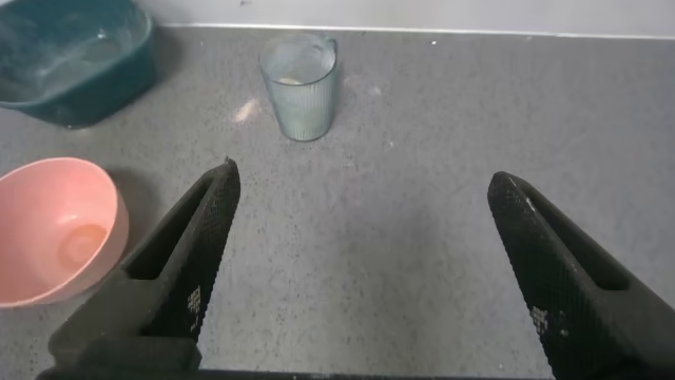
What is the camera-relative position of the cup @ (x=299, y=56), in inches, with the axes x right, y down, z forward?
-1.6, -6.2, 15.4
